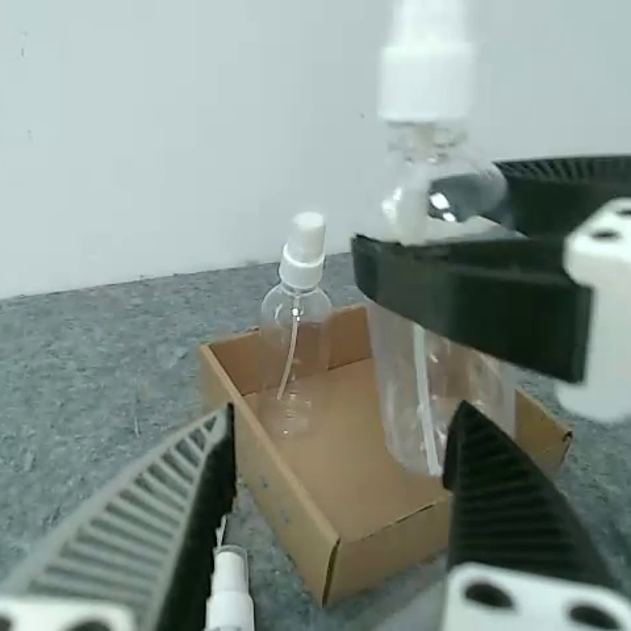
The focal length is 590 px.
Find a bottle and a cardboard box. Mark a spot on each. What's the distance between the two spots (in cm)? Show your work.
Bottle: at (296, 309), depth ≈ 31.7 cm
Cardboard box: at (355, 518), depth ≈ 31.9 cm
Offset in the image plane ≈ 11.7 cm
Depth offset = 31.9 − 31.7 = 0.2 cm
Distance = √(offset in the image plane² + depth offset²) = √(11.7² + 0.2²) = 11.7 cm
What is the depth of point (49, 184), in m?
0.427
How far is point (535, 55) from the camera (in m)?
0.538
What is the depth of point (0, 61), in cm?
37.6
